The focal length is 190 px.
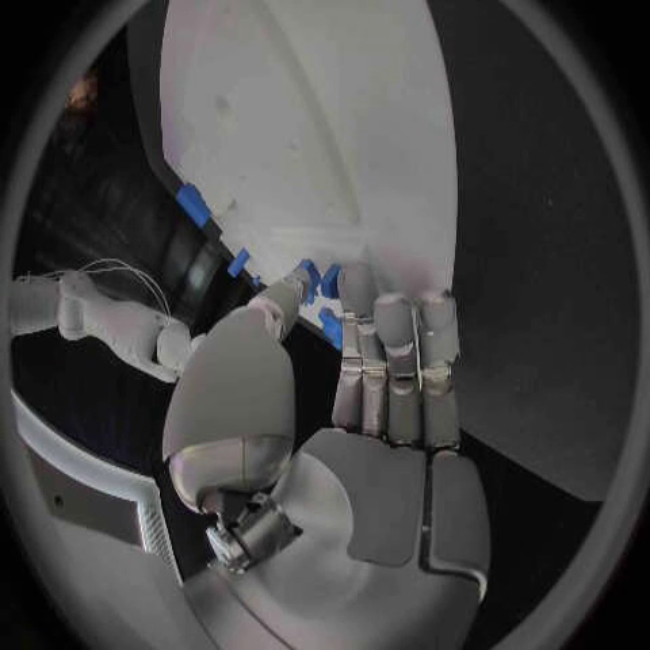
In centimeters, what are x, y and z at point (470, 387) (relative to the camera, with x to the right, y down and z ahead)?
(15.5, 5.5, 15.6)

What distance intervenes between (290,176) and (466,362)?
178 mm

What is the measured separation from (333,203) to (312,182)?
1.5 cm

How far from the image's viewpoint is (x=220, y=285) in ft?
3.471

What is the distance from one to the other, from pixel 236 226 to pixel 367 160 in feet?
0.743

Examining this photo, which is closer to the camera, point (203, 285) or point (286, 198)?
point (286, 198)

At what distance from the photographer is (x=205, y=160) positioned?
0.130 meters

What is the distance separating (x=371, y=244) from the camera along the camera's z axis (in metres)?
0.104

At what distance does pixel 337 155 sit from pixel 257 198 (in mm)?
90

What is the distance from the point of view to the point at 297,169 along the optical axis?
0.272 ft

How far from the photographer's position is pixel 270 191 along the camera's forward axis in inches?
4.46

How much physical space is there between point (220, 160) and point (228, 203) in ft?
0.171

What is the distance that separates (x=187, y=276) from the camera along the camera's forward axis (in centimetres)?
87.4

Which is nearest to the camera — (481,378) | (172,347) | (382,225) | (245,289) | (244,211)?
(382,225)

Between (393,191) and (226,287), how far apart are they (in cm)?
125.8

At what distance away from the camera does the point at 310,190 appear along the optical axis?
3.51 inches

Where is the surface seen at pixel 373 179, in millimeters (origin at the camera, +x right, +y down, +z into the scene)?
(21, -53, 72)

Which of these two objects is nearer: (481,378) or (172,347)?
(481,378)

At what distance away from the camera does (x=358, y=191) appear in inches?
3.22

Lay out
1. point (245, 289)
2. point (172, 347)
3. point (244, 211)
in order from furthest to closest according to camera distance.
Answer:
1. point (245, 289)
2. point (172, 347)
3. point (244, 211)

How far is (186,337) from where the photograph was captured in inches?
14.51

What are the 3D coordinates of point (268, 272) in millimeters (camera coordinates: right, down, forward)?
(-96, -67, 285)

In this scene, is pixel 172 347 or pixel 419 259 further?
pixel 172 347
